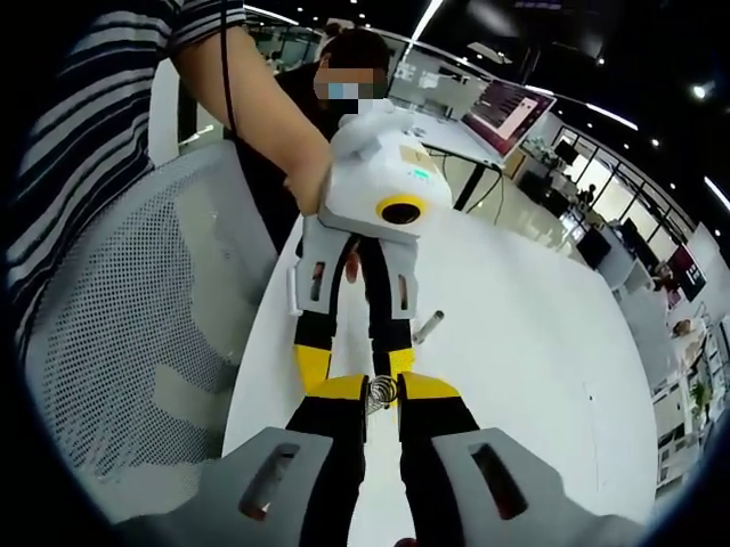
How much distance separates the camera from the surface at 402,342 (centimeters)? Tell me briefly.
Around 16.6 centimeters.
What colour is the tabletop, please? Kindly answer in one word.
White
How much more distant from the viewpoint is the surface at 427,145 than the spring at pixel 382,391 (centimeters)? Tell me briefly.
By about 34.0 centimeters.
Depth estimate for the surface at 511,260, please. (in centimeters) Tell me briefly.
50.4 centimeters, roughly.
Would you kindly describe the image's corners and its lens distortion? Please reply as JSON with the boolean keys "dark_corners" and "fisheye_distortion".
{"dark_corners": true, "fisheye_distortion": true}
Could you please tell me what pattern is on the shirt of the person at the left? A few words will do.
Dark and white stripes
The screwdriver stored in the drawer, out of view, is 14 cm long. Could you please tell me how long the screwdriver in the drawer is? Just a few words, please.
14 cm
how much deeper in the frame is the surface at 418,120 than the surface at 414,197
(in centimeters) Answer in a sentence.
The surface at 418,120 is farther by 47.3 centimeters.
